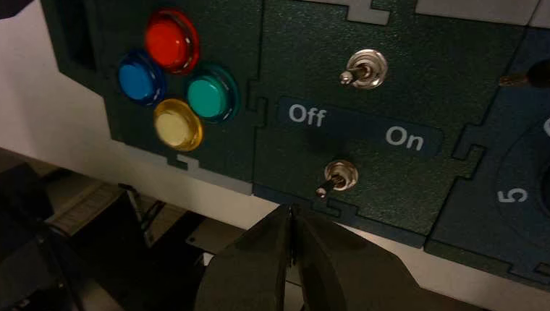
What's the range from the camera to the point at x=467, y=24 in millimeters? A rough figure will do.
116
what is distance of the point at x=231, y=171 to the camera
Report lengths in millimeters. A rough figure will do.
193
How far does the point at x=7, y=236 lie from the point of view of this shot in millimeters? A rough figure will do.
252
